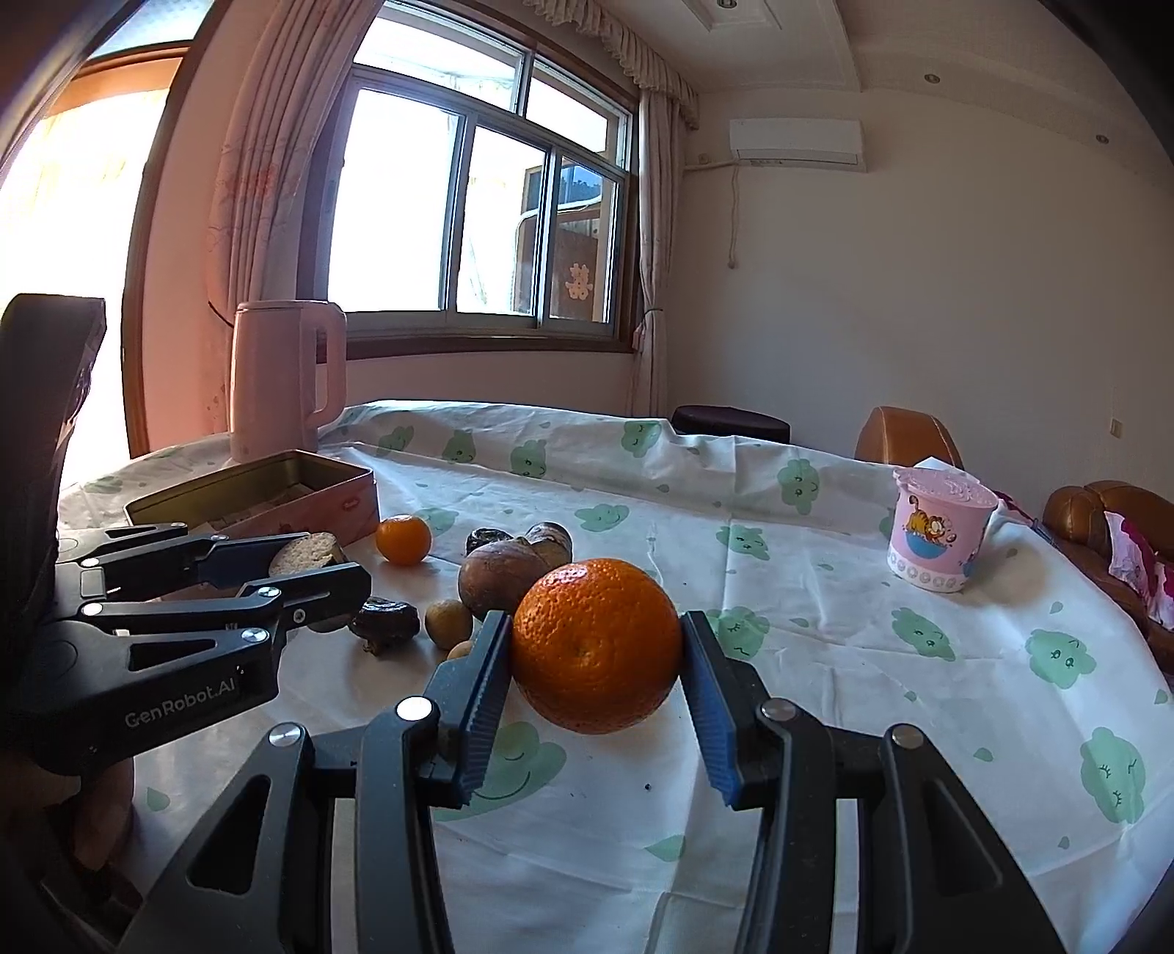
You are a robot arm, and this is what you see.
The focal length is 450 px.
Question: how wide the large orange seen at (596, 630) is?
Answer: approx. 4.1 cm

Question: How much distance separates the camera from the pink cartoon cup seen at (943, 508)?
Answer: approx. 27.5 cm

